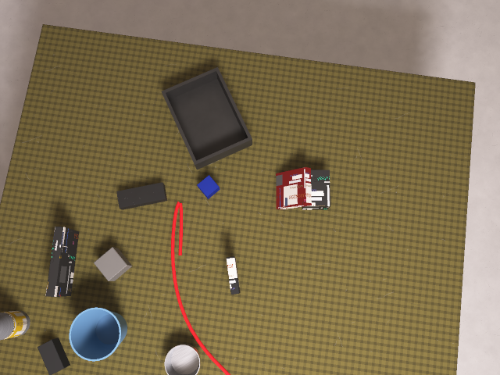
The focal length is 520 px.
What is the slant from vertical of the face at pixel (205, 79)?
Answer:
2°
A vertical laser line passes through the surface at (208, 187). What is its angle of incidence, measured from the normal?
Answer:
1°
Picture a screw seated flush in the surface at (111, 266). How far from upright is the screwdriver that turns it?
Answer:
0°
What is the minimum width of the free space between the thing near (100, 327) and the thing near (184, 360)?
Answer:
86 mm
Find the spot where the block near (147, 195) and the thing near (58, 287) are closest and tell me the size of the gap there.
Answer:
95 mm
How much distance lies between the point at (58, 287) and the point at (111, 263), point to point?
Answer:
102 mm
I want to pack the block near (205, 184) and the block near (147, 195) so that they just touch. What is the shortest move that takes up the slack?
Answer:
66 mm
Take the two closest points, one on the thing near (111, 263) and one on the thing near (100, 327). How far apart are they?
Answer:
53 mm
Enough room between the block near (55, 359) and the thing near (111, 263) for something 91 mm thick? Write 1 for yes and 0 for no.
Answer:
1
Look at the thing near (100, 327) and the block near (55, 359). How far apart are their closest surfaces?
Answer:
60 mm
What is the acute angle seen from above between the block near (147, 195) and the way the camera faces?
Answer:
78°
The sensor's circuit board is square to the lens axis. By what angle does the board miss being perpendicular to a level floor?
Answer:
79°
